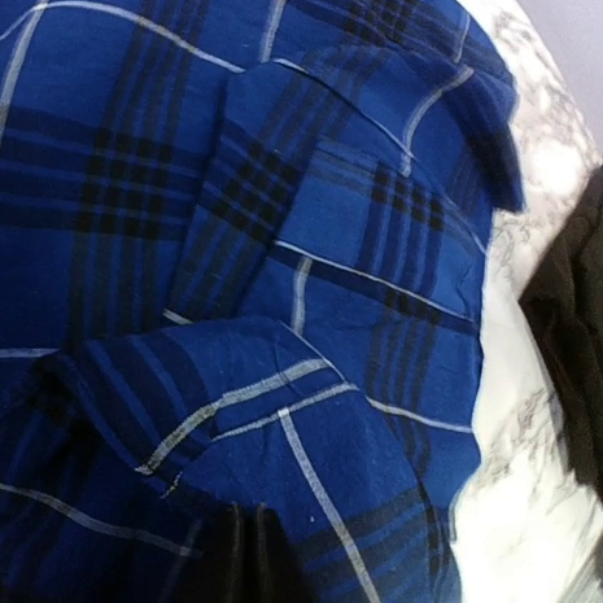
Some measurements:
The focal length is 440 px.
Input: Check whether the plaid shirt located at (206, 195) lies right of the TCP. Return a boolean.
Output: false
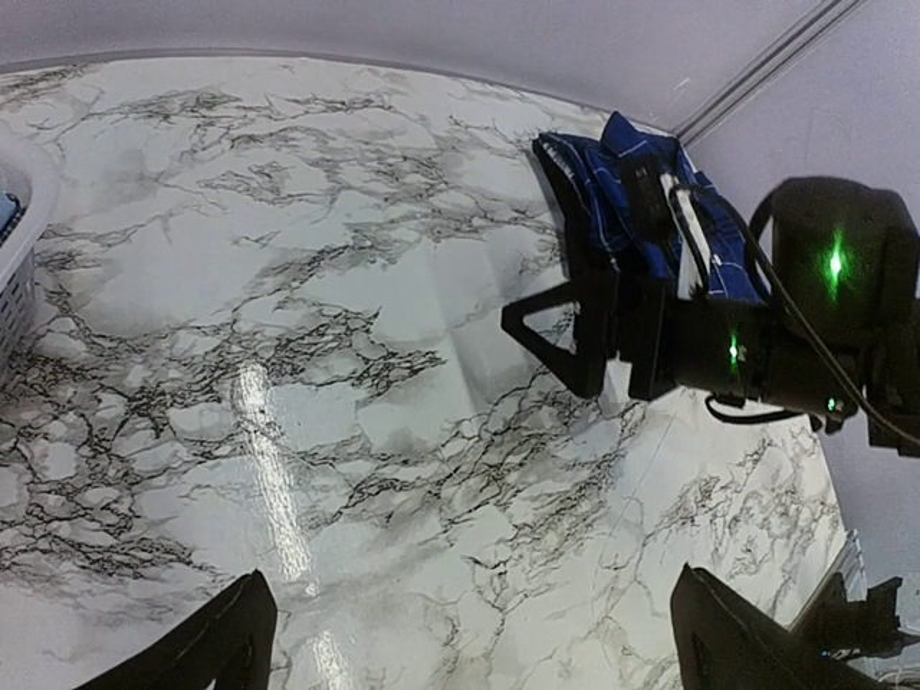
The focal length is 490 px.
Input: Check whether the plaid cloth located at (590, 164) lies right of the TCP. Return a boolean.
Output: true
